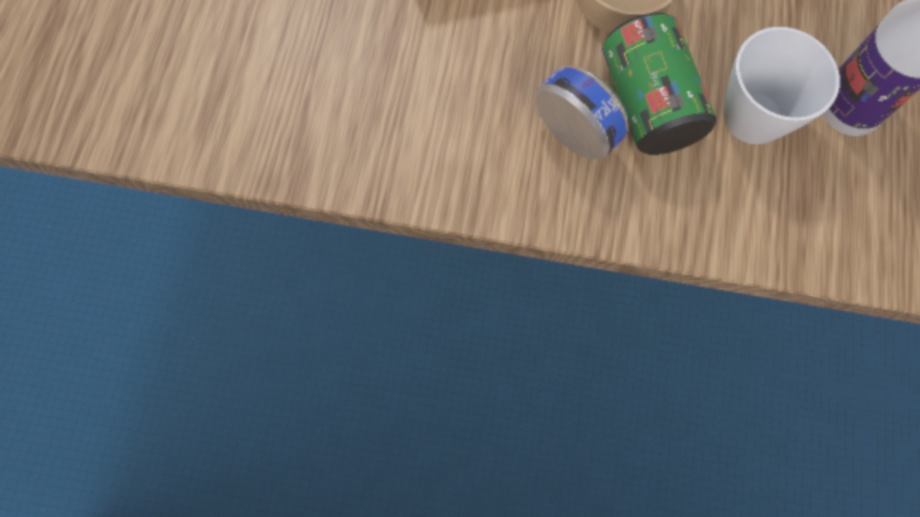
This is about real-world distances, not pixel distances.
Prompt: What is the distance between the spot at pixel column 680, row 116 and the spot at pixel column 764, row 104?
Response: 5.4 inches

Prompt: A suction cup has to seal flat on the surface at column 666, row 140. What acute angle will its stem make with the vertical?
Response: 90°

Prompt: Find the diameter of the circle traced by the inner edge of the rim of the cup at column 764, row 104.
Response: 3.4 inches

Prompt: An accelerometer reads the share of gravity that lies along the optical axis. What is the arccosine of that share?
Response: 16°

